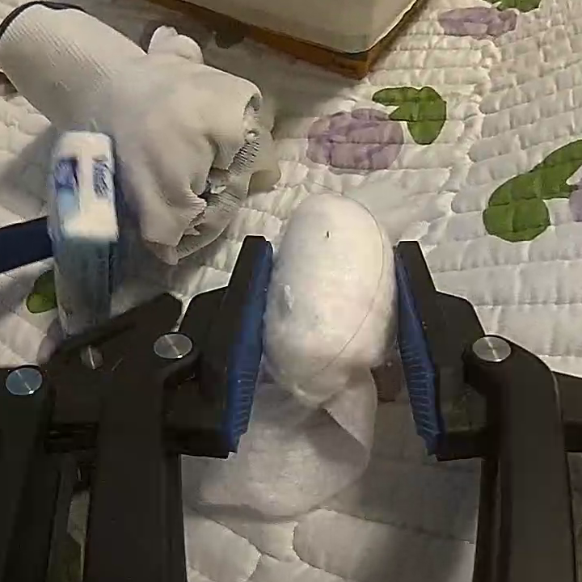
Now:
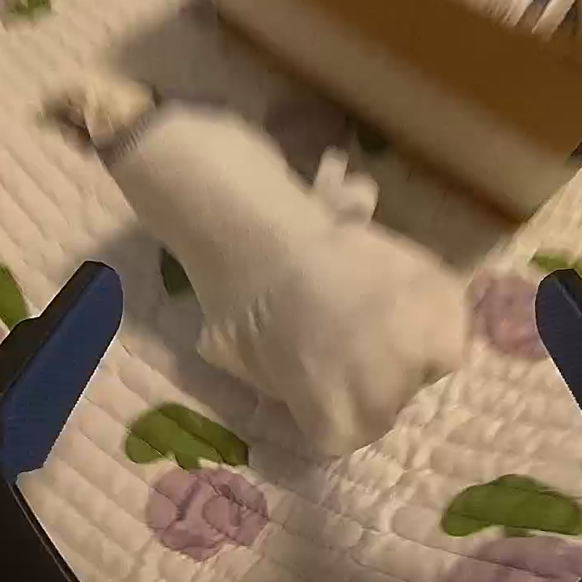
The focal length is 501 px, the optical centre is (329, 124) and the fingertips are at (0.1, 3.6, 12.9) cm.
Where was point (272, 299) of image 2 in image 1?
[96, 109]
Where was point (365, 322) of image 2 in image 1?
[154, 104]
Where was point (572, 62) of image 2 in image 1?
out of view
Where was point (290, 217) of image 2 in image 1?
[111, 54]
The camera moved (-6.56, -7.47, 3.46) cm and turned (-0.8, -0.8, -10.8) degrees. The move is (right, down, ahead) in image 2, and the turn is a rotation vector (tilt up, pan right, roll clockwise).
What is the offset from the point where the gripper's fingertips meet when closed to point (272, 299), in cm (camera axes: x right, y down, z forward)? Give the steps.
Match in image 1: (96, 109)
Lens distortion: large, but it has little effect on this depth
Corrected for the turn = (96, 109) rotated by (0.8, 0.8, 10.8) degrees = (112, 60)
Shift in y = 60 - 299 = -239 px
Pixels from centre = 60 - 124 = -64 px
Depth = (focal length * move down - pixels from centre * move ahead) / shift = (501 * (-7.47) - (-64) * 3.46) / (-239) = (-3742.47 - (-221.44)) / (-239) = -3521.03 / (-239) = 14.7 cm
Right of the camera: about -1.7 cm
Down from the camera: about 5.4 cm
Offset = (right, down, depth) - fingertips = (-1.7, 5.4, 14.7) - (0.1, 3.6, 12.9) = (-1.8, 1.8, 1.8) cm
Between the fingers? no
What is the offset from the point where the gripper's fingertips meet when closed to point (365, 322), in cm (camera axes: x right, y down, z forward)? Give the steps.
Match in image 1: (154, 104)
Lens distortion: small
Corrected for the turn = (154, 104) rotated by (0.8, 0.8, 10.8) degrees = (169, 65)
Shift in y = 65 - 322 = -257 px
Pixels from centre = 65 - 124 = -59 px
Depth = (focal length * move down - pixels from centre * move ahead) / shift = (501 * (-7.47) - (-59) * 3.46) / (-257) = (-3742.47 - (-204.14)) / (-257) = -3538.33 / (-257) = 13.8 cm
Right of the camera: about 1.1 cm
Down from the camera: about 5.8 cm
Offset = (right, down, depth) - fingertips = (1.1, 5.8, 13.8) - (0.1, 3.6, 12.9) = (1.0, 2.2, 0.9) cm
Between the fingers? no
